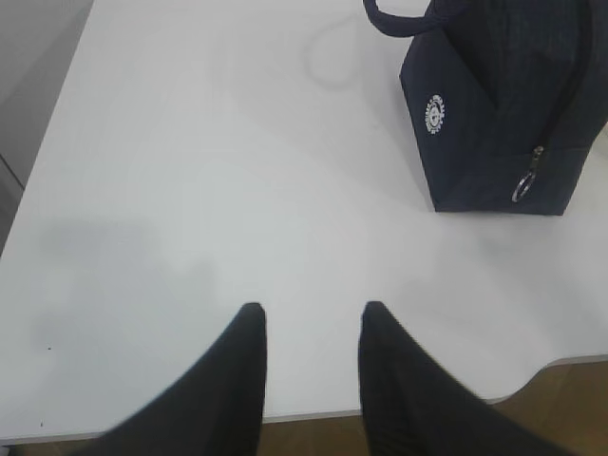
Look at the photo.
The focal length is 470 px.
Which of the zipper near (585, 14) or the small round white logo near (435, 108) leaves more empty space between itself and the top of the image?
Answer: the small round white logo
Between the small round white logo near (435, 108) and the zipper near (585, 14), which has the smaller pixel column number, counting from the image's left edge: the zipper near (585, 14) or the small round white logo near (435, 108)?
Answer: the small round white logo
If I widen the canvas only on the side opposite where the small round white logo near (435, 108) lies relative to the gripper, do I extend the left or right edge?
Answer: left
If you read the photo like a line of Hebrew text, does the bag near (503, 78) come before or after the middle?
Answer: before
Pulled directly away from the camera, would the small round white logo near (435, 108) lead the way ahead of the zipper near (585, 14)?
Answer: yes
